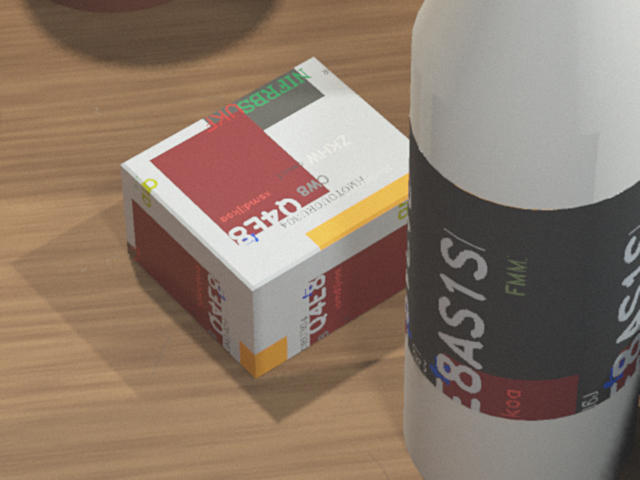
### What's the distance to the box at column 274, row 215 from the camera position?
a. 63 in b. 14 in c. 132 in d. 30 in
d. 30 in

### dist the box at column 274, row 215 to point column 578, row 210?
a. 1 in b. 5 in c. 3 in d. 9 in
b. 5 in

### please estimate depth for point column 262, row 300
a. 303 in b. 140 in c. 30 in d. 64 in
c. 30 in

